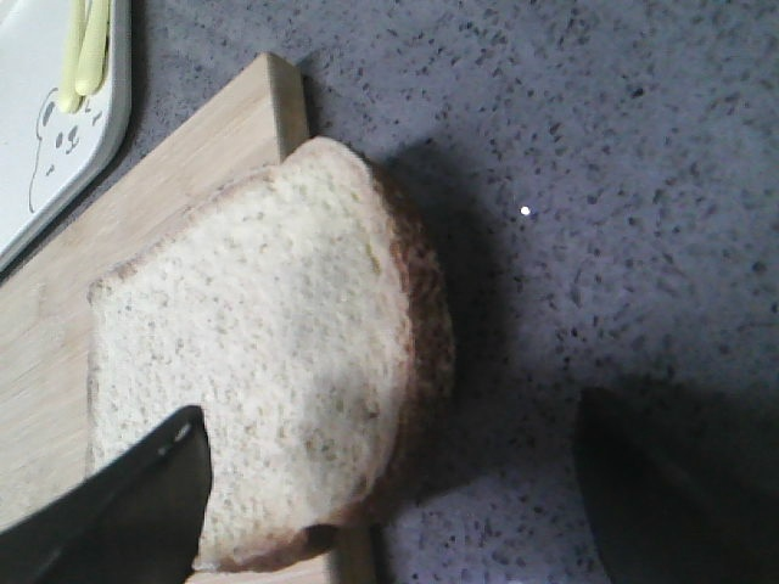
claw tip to the white tray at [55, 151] distance ... 33.9 centimetres.
the wooden cutting board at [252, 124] forward separation from the gripper tips along the tool axis ... 11.6 centimetres.
Tool tip up/down in camera frame to the wooden cutting board ... Up.
